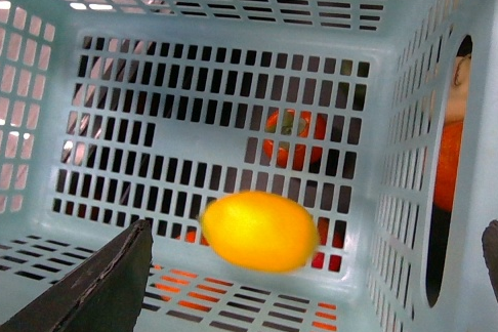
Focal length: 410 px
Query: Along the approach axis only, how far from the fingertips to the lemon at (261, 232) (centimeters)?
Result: About 14.0 centimeters.
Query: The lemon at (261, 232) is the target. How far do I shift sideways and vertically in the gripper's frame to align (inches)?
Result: The gripper should go 0.9 inches left and 4.9 inches down.
